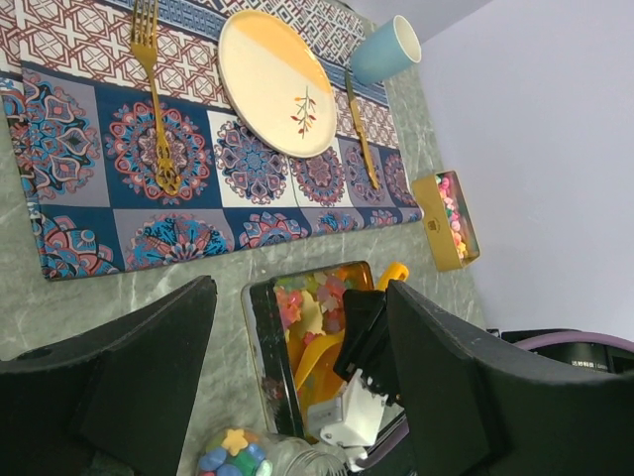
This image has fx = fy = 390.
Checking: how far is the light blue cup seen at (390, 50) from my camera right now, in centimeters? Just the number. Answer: 62.4
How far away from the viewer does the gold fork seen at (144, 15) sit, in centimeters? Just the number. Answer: 40.2
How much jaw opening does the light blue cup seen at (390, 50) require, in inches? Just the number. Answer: 2.9
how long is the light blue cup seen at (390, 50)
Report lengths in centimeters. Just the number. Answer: 11.8
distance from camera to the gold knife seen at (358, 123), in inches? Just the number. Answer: 25.8
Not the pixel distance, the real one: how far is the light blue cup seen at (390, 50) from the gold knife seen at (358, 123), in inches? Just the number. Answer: 4.9
